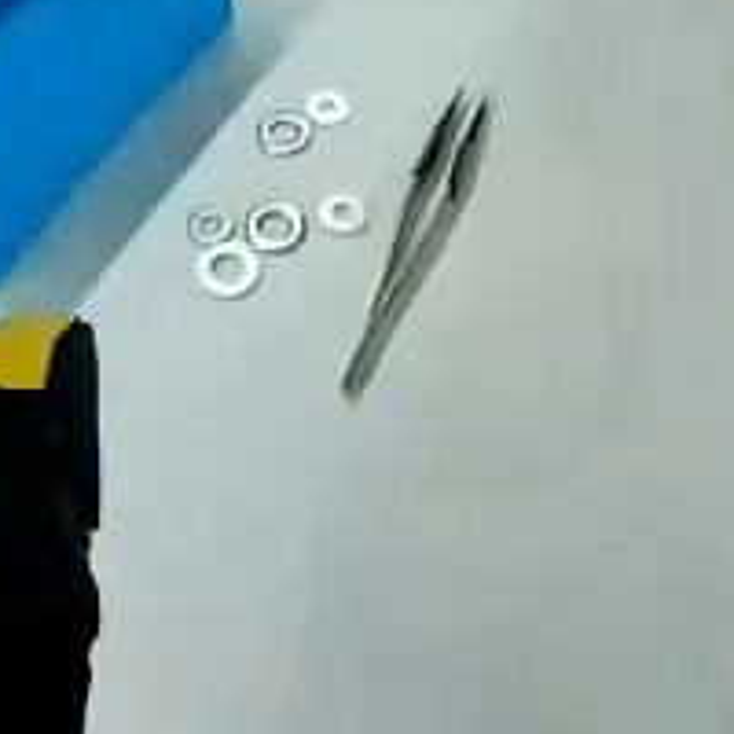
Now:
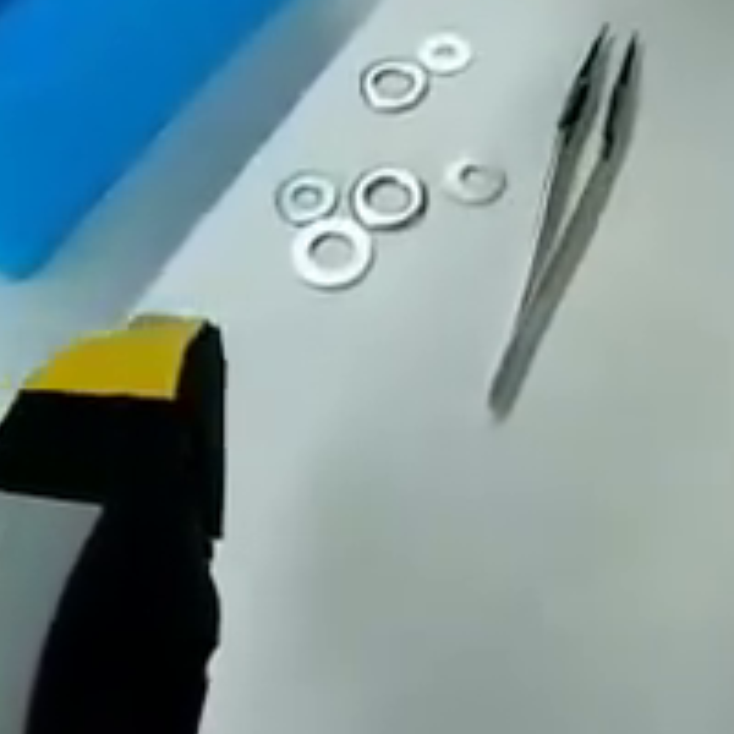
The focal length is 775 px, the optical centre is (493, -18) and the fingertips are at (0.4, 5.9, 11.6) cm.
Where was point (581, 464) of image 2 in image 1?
[427, 451]
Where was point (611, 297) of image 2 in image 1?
[456, 312]
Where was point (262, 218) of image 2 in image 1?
[175, 240]
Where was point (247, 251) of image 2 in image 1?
[162, 266]
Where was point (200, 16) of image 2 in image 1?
[131, 74]
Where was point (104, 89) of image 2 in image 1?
[57, 136]
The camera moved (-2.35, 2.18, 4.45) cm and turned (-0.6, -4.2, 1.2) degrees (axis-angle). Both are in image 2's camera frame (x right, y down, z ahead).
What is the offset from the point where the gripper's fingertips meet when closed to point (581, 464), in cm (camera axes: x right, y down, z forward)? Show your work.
In image 1: (427, 451)
Lens distortion: too large to triangulate
Estimated depth ≈ 13.7 cm
Right of the camera ≈ 1.8 cm
Down from the camera ≈ 10.0 cm
Offset = (right, down, depth) − fingertips = (1.8, 10.0, 13.7) − (0.4, 5.9, 11.6) = (1.4, 4.1, 2.1) cm
Would closing now pinch that exact spot? no
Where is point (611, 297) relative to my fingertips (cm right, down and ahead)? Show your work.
In image 1: (456, 312)
Lens distortion: too large to triangulate
Estimated depth ≈ 16.9 cm
Right of the camera ≈ 2.8 cm
Down from the camera ≈ 7.4 cm
Offset = (right, down, depth) − fingertips = (2.8, 7.4, 16.9) − (0.4, 5.9, 11.6) = (2.4, 1.5, 5.3) cm
Would closing now pinch that exact spot? no
